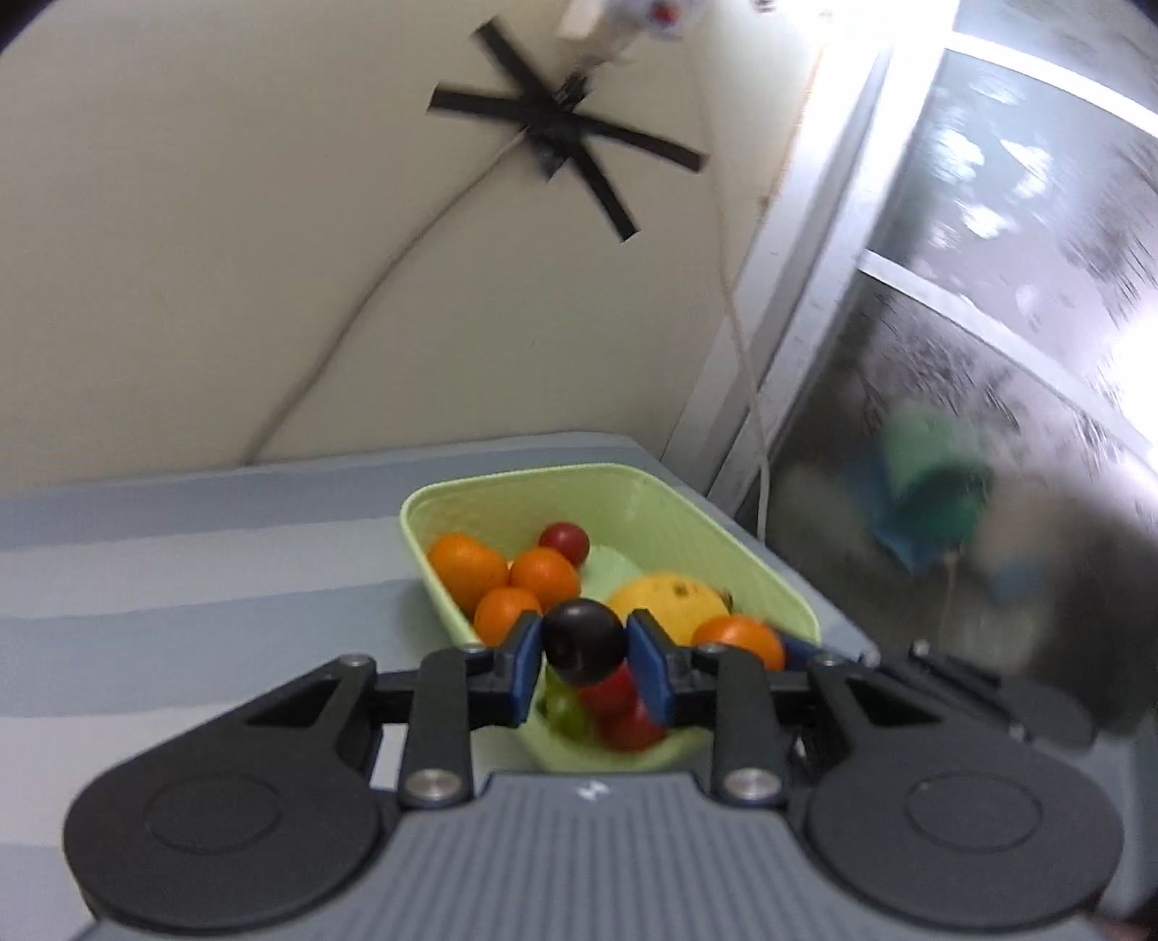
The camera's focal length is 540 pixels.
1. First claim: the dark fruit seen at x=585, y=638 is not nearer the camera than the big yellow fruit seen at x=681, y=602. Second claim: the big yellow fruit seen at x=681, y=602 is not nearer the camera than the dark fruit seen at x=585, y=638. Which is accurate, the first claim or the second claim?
the second claim
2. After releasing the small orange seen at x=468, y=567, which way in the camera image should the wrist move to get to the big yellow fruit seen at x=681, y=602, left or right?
right
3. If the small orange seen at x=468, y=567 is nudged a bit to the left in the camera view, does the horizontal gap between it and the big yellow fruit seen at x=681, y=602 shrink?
no
